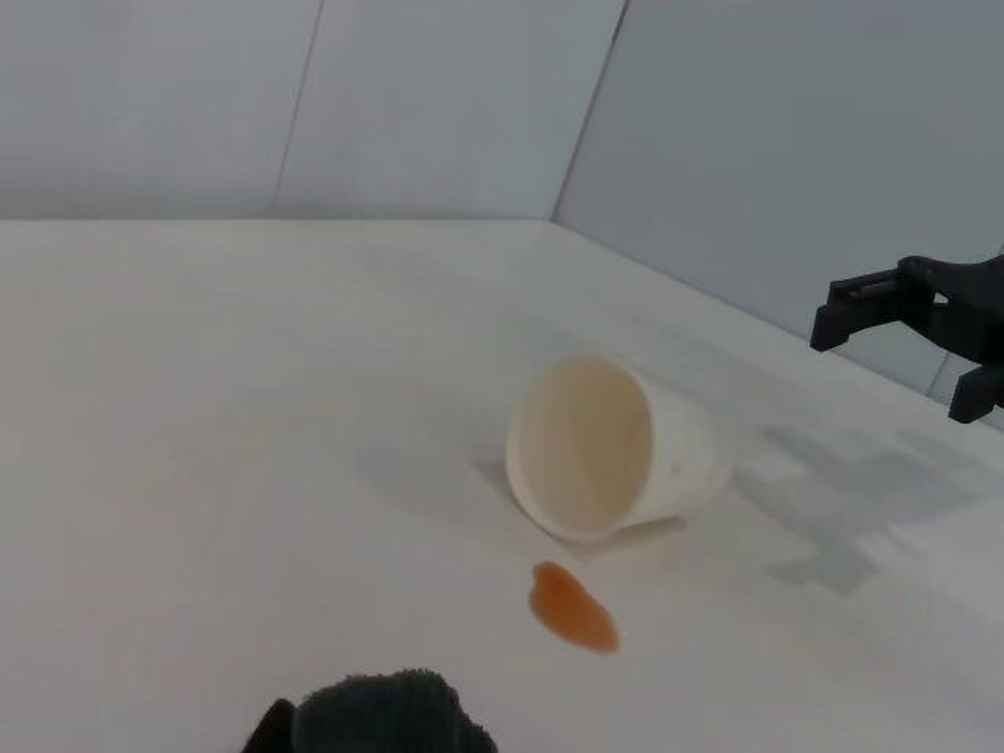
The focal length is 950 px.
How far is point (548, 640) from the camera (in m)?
0.316
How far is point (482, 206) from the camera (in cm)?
86.5
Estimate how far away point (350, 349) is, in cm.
48.1
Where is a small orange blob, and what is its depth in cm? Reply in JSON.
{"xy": [576, 609], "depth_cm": 33.8}
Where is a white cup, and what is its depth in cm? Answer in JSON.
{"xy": [604, 447], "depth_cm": 39.0}
